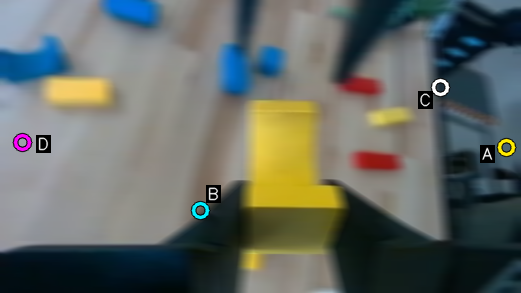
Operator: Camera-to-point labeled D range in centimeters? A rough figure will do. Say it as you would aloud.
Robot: Twenty-eight centimetres
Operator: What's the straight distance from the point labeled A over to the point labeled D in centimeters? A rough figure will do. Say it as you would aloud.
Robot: Two hundred ninety-six centimetres
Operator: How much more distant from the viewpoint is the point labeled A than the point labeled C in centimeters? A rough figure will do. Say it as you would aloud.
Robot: One hundred sixty-two centimetres
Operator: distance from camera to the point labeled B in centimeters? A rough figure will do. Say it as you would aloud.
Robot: Thirty-one centimetres
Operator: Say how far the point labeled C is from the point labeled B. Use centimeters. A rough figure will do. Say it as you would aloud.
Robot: Fifty-three centimetres
